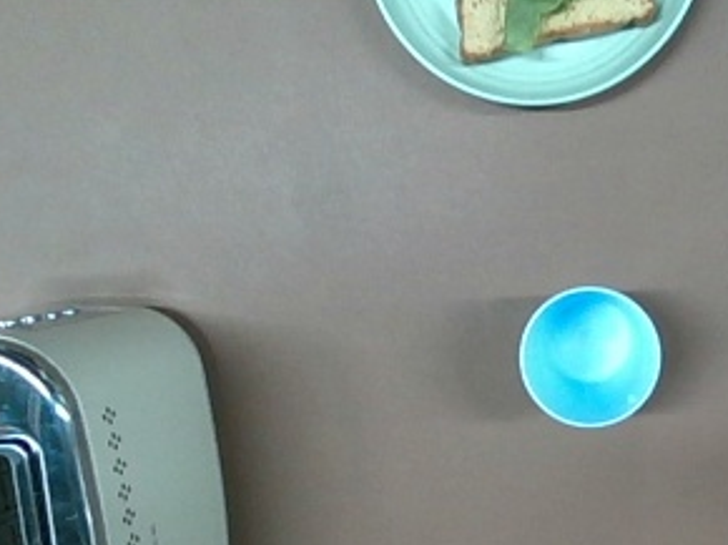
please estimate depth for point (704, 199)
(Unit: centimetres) Maybe 57.8 centimetres.
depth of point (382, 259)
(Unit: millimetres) Its depth is about 623 millimetres.
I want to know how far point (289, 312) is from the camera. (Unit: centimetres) 63.8 centimetres from the camera.
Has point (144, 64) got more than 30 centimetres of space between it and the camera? Yes.
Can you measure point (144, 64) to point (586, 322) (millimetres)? 316 millimetres or so.
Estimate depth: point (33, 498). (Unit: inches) I'd estimate 19.1 inches.
